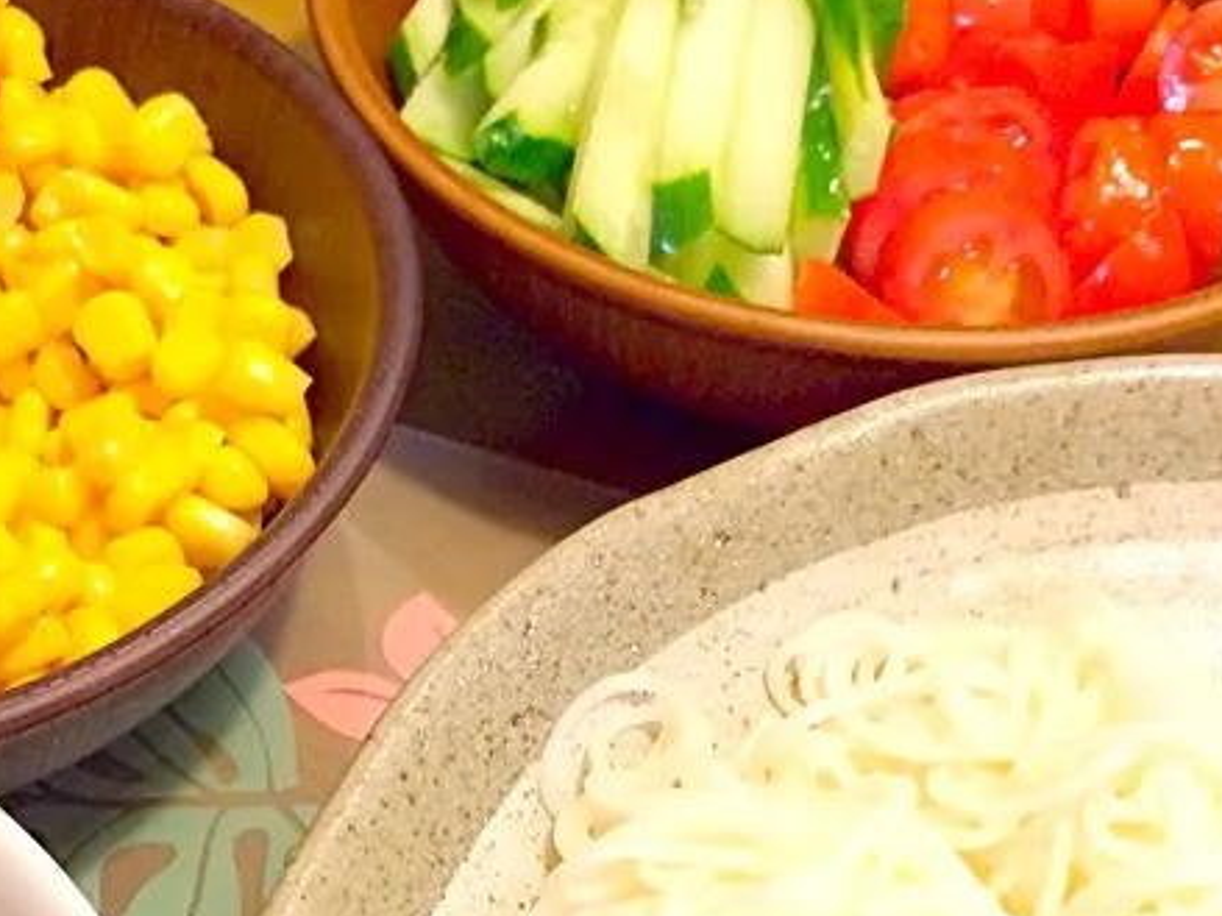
- How far away does the halved cherry tomato located at x=972, y=263 sit from the point where this was shot?
- 39.5 cm
- Determine whether the sliced cucumber located at x=716, y=48 is positioned at a distance of less than 19 cm from the camera.
- no
- what depth is pixel x=399, y=842 at
- 32.2 cm
- Depth to pixel x=232, y=204, please.
- 38.2 cm
